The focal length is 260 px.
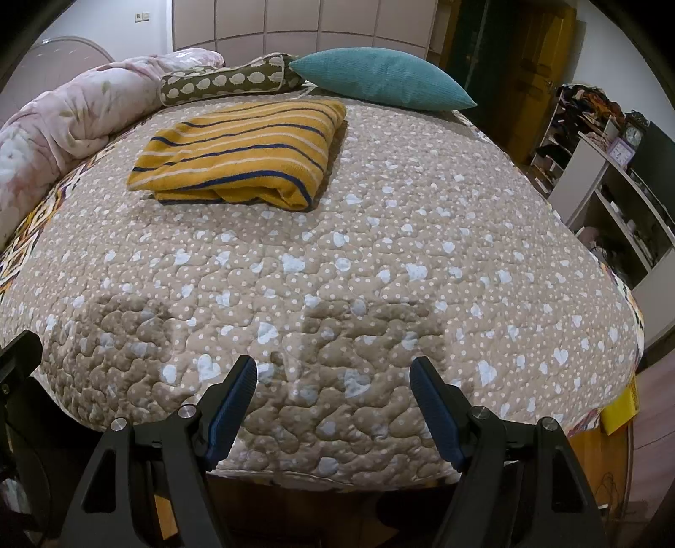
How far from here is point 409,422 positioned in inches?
5.66

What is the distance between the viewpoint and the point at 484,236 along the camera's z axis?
24.0cm

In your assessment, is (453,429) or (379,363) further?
(379,363)

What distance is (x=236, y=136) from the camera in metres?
0.225

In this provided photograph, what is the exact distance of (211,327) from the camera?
0.161m

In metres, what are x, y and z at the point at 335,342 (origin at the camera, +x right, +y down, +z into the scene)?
(0.001, 0.033, 0.166)

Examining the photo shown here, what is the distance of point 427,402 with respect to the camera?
0.303 ft

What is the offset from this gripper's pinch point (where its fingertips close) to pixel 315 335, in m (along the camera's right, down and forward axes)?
(-0.013, -0.007, 0.038)

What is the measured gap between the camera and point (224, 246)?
7.88 inches

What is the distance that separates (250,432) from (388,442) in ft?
0.278

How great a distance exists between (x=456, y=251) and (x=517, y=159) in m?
2.657

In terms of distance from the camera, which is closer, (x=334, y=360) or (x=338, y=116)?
(x=334, y=360)

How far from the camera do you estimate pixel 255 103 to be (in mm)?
278

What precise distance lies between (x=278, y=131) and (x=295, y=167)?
62 millimetres

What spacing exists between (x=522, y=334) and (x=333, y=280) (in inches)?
6.59

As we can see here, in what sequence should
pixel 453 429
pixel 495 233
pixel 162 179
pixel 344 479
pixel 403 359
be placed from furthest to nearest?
pixel 495 233, pixel 162 179, pixel 403 359, pixel 344 479, pixel 453 429

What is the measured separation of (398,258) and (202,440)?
0.188 metres

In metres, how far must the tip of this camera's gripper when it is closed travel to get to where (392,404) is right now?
0.054

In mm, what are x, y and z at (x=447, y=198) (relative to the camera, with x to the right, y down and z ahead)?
(134, -108, 272)

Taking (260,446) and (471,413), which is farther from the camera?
(260,446)

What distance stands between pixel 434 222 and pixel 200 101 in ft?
2.286

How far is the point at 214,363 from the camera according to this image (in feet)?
0.494

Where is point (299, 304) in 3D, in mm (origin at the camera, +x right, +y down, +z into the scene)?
(-23, 9, 177)

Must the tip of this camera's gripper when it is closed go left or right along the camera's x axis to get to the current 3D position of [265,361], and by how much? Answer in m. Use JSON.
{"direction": "left", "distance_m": 0.043}

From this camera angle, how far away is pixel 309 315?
0.570 feet

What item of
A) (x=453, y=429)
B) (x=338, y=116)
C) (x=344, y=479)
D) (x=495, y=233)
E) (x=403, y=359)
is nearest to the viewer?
(x=453, y=429)

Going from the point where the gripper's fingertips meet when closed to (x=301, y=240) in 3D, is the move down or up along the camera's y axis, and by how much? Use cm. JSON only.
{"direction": "up", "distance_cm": 7.7}
